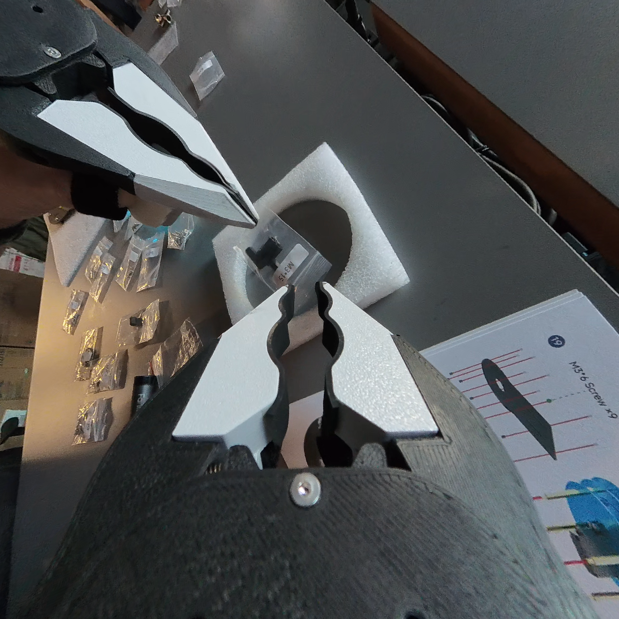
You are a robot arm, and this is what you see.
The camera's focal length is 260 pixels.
- What depth does the camera see the foam square at (351, 207) at? Tell me briefly.
- Approximately 6.1 inches.
- Of the spot at (221, 422) and the bag at (284, 254), is the latter farther from the camera? Write 1 for yes and 0 for no.
- 1
- Where along the depth axis is the spot at (341, 398), counting from the camera? Tell me briefly.
- 2.8 inches or so.
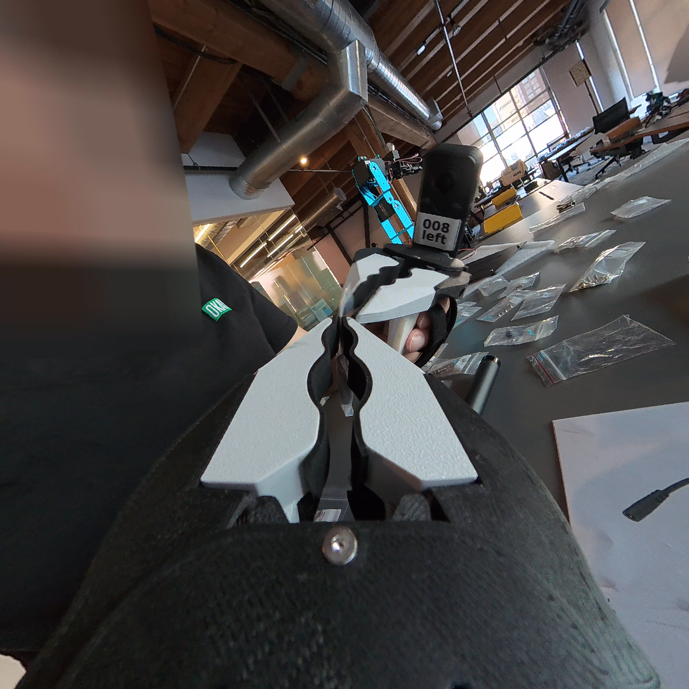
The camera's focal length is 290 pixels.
- What depth does the camera see the silver duct at (335, 85) at? Tell me briefly.
- Approximately 103.0 inches.
- Of the spot at (57, 591) and the spot at (220, 8), is the latter farther from the camera? Write 1 for yes and 0 for no.
- 1
- Where along the depth axis is the spot at (340, 31), counting from the camera? Tell me briefly.
- 90.3 inches or so.
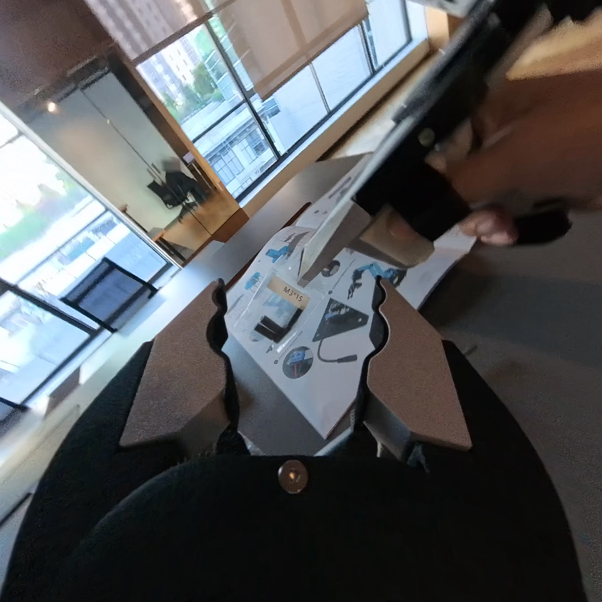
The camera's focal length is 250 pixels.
- What depth does the camera see the spot at (207, 171) at? Tell me briefly.
- Approximately 102.7 inches.
- Of the printed sheet at (293, 384) and the spot at (134, 277), is the latter farther from the camera? Write 1 for yes and 0 for no.
- 1
- Where along the depth axis is the spot at (114, 501), counting from the camera? Tell me briefly.
- 2.0 inches or so.
